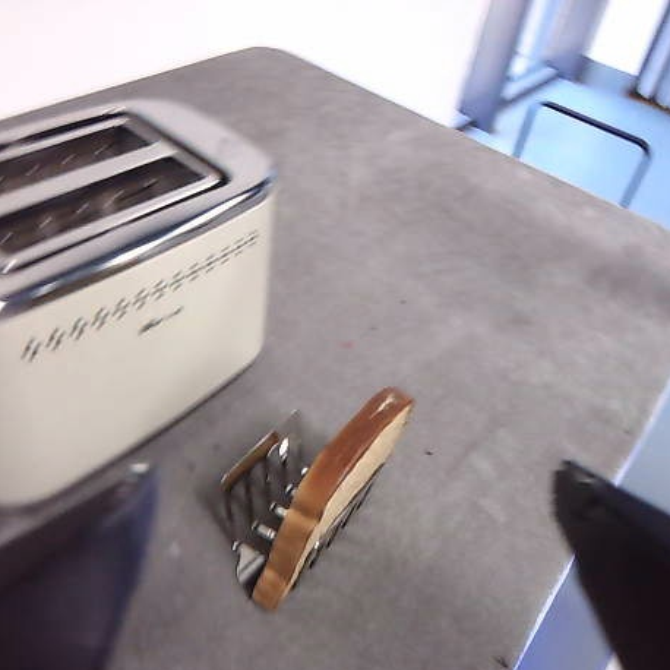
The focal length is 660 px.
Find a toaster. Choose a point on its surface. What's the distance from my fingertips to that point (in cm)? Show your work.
Where the fingertips would meet: pixel (358, 486), depth: about 13.3 cm
Toaster: pixel (76, 256), depth: about 35.3 cm
Forward = object depth - fingertip depth = 35.3 - 13.3 = 22.0 cm
Right of the fingertips: about -14.9 cm
Down from the fingertips: about -7.7 cm
Distance = sqrt(forward^2 + right^2 + down^2) = sqrt(22.0^2 + (-14.9)^2 + (-7.7)^2) = 27.7 cm
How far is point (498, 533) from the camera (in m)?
0.484
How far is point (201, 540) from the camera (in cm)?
44.4
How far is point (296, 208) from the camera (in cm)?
74.7
